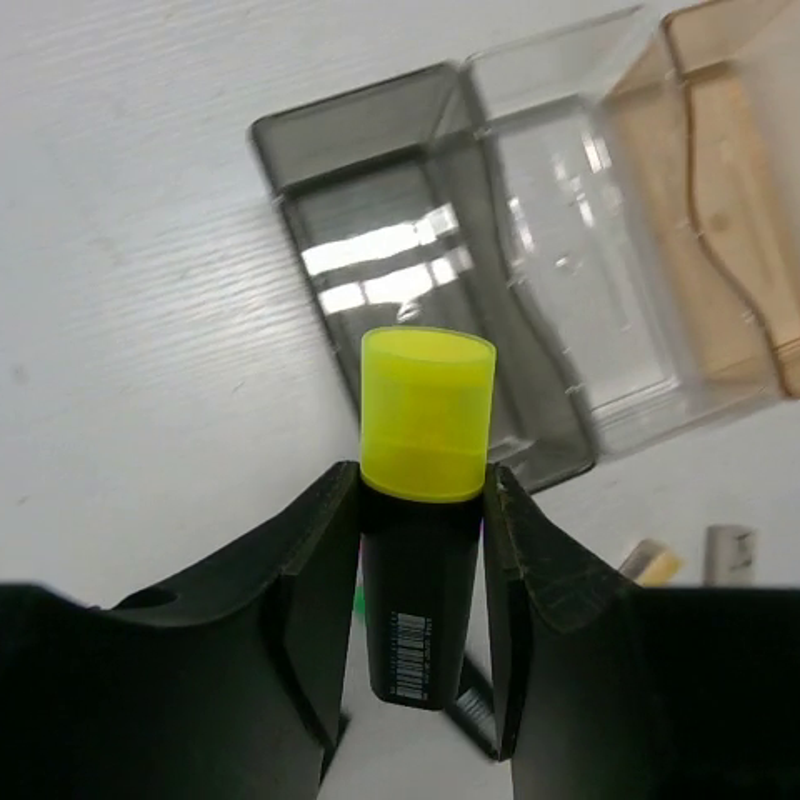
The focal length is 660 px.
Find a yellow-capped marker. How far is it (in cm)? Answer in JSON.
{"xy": [427, 375], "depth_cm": 12.4}
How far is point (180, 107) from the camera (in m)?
0.282
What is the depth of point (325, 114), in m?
0.234
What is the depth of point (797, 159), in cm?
33.2
